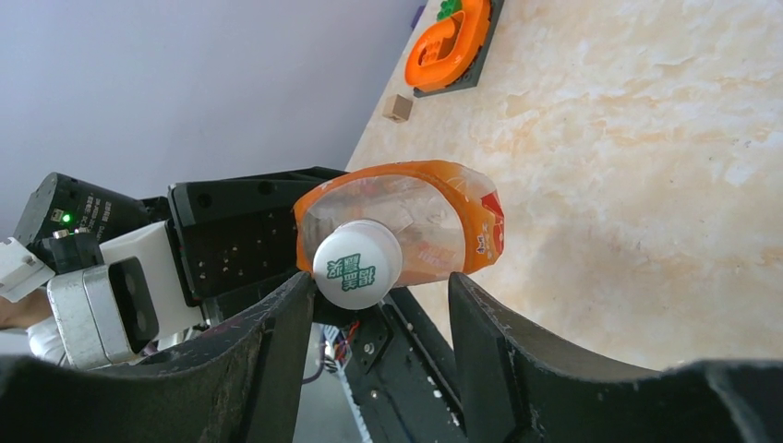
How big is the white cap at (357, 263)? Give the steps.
Actual size ≈ 3.3 cm
Edge pixels: (325, 296), (390, 232)
Size in the image = √((390 − 325)² + (296 − 232)²) = 91 px
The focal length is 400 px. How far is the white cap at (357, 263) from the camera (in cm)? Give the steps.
Distance from the camera = focal length × actual size / size in the image = 400 × 3.3 / 91 = 14.5 cm
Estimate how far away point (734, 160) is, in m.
0.25
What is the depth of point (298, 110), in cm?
71.2
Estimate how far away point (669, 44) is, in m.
0.31
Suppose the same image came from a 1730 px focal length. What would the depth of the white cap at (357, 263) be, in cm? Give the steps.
Distance from the camera = focal length × actual size / size in the image = 1730 × 3.3 / 91 = 62.7 cm
